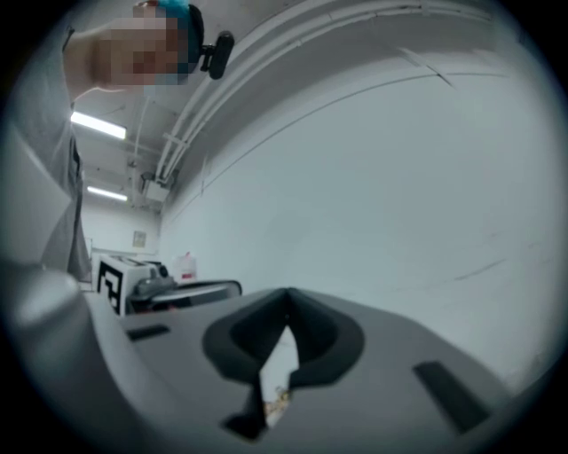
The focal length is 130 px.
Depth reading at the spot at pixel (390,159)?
~0.466 m
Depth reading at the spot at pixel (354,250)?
~0.513 m
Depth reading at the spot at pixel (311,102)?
~0.768 m
